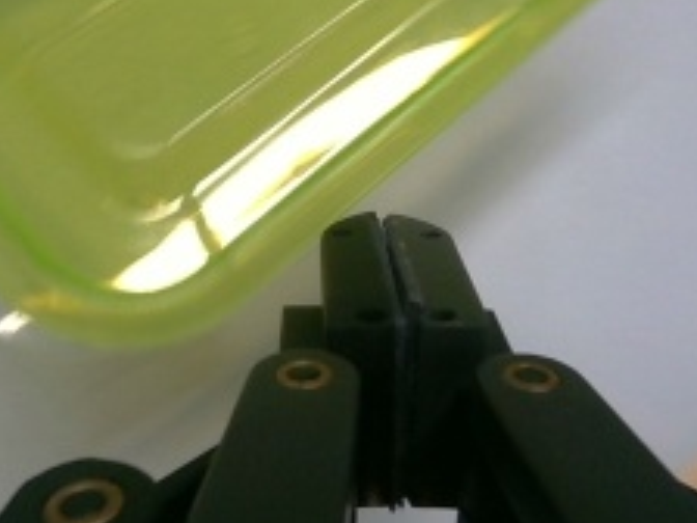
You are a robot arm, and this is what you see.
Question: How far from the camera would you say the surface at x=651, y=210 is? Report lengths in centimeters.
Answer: Roughly 16.9 centimeters

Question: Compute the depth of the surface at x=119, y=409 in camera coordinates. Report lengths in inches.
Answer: Roughly 5.2 inches

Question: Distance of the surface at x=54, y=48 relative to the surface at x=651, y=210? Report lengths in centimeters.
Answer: Roughly 14.8 centimeters

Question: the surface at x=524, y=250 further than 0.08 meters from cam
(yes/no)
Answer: Yes

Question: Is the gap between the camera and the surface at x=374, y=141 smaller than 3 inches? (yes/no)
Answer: No

